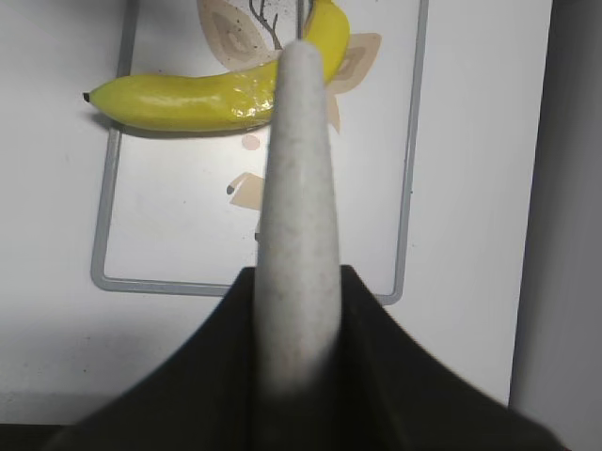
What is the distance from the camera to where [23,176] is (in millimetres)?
295

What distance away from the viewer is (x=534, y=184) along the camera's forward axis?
390 mm

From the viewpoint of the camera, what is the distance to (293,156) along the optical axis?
10.3cm

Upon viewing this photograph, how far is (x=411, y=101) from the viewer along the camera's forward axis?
1.191ft

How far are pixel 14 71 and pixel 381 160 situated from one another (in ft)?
0.839

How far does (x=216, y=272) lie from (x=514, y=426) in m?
0.274

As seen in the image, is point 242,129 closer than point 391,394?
No

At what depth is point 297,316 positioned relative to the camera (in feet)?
0.295

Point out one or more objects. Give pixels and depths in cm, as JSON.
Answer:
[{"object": "handle", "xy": [299, 208], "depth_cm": 9.8}, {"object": "banana", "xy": [180, 99], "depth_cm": 28.5}]

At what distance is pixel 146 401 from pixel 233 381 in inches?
0.53

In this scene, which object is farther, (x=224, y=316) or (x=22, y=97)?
(x=22, y=97)

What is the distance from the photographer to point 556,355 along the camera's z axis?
379 mm

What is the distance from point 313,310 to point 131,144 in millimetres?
254

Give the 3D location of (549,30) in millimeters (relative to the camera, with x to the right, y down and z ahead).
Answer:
(213, -154, 402)

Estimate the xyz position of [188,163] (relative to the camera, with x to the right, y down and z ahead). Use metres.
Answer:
(-0.078, -0.031, 0.316)

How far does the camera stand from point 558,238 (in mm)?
386

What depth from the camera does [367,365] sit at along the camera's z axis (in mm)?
76

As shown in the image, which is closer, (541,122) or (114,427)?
(114,427)
